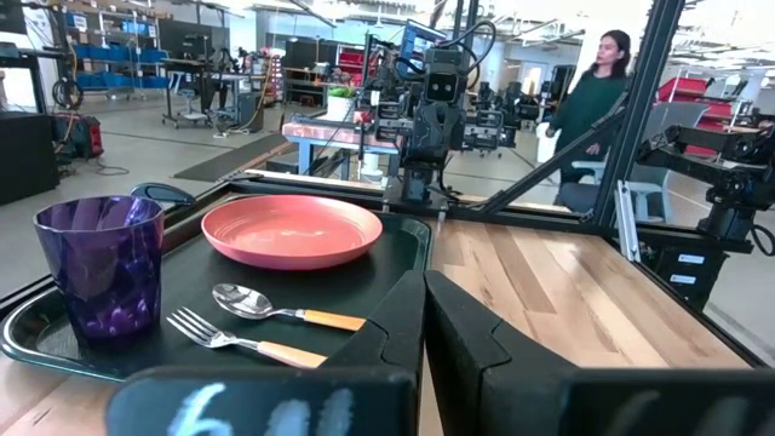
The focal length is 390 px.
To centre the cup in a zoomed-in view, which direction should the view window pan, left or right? left
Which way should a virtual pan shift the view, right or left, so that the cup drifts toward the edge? right
